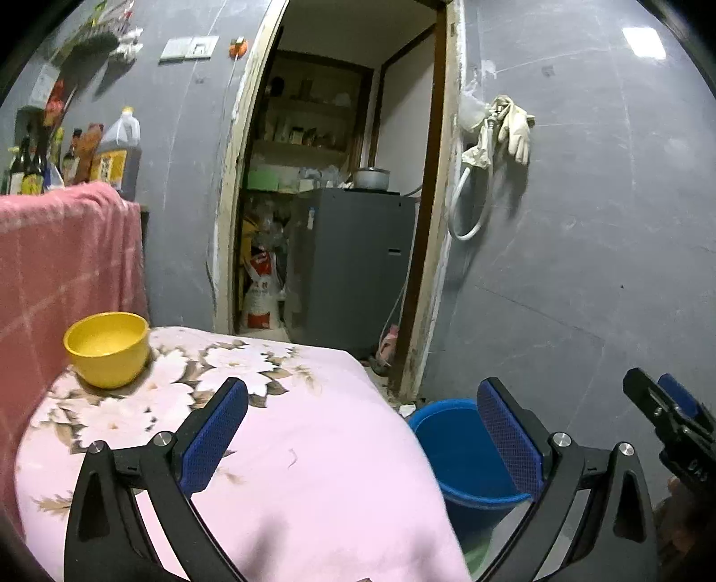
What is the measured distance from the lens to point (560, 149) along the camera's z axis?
0.55 m

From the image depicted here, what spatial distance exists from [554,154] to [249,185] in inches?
66.26

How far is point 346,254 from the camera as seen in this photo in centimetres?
118.8

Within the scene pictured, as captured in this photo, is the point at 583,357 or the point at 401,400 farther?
the point at 401,400

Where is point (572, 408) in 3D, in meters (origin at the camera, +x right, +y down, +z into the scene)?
(0.579, 0.290, 0.538)

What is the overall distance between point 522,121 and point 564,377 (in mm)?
761

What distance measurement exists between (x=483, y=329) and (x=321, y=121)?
1835mm

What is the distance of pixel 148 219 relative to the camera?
549mm

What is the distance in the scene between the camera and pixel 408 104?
1.32 m

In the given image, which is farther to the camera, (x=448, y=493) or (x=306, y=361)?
(x=306, y=361)

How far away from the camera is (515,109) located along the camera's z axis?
1.983 feet

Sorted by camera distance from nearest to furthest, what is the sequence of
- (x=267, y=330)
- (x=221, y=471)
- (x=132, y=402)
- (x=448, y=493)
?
(x=221, y=471) → (x=132, y=402) → (x=448, y=493) → (x=267, y=330)

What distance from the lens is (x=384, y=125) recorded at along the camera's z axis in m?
1.62

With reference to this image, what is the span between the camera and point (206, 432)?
7.2cm

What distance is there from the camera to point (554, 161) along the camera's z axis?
22.70 inches

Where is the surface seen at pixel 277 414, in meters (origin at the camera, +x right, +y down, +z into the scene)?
(-0.091, 0.125, 0.279)

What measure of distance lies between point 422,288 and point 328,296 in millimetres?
431

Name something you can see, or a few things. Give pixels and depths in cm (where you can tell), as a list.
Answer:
- yellow bowl (108, 349)
- blue bucket (457, 452): 50.5 cm
- red cloth (63, 260)
- pink cloth (313, 470): 21.4 cm
